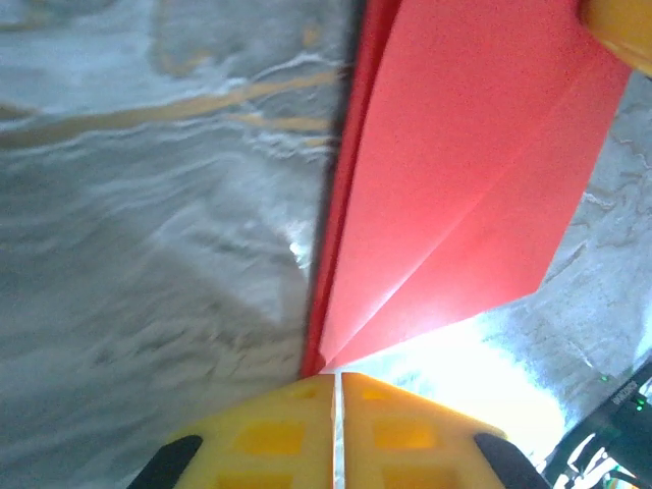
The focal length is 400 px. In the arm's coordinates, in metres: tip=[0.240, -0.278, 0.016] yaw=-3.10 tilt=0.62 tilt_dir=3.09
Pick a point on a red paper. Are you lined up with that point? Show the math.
Red paper: pixel (492, 104)
Spot straight below the gripper: (329, 387)
Offset right in the image ≈ 0.039 m
Offset up in the image ≈ 0.061 m
Image right, in the arm's axes = (cos(yaw), sin(yaw)) = (cos(-3.10), sin(-3.10)) = (-0.999, -0.042)
Image up, in the arm's axes = (-sin(yaw), cos(yaw)) = (0.042, -0.999)
Move = offset right · image right + offset up · image up = 0.039 · (-0.999, -0.042) + 0.061 · (0.042, -0.999) = (-0.036, -0.063) m
Target = tip + move = (0.240, -0.278) + (-0.036, -0.063) = (0.204, -0.341) m
Length of the move = √((-0.036)² + (-0.063)²) = 0.073 m
Lined up (within 0.02 m)? 0.073 ≥ 0.02, so no
